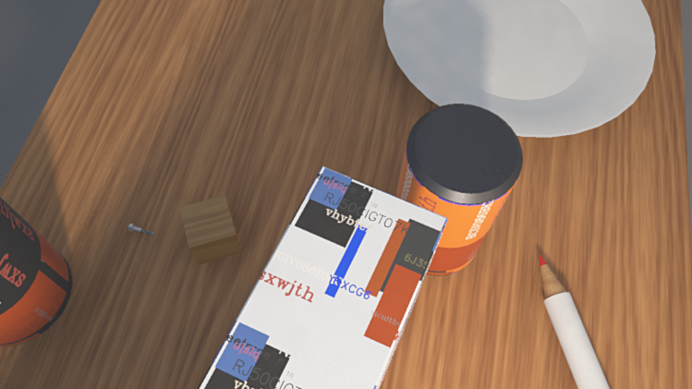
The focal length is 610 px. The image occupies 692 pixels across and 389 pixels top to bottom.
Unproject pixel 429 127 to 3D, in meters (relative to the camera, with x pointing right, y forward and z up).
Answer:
(0.047, 0.344, 0.038)

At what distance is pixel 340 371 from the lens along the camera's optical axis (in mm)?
210

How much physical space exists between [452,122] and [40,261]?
0.259 m

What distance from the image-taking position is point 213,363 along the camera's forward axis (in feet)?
0.691

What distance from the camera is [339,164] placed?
1.549 ft

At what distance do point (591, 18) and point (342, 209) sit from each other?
15.97 inches

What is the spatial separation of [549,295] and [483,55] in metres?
0.218

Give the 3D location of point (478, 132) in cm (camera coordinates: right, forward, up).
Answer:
(7.5, 34.3, 3.5)

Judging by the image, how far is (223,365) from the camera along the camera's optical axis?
21.0cm

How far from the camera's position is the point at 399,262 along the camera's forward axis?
229 mm

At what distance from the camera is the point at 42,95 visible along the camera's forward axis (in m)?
1.284

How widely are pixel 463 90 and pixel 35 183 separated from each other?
33.6cm

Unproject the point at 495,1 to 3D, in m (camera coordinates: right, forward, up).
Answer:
(0.135, 0.549, 0.174)

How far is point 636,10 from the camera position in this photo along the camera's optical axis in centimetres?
52.5

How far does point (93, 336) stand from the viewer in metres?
0.408

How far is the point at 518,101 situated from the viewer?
498mm

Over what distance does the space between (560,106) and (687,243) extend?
0.143 metres
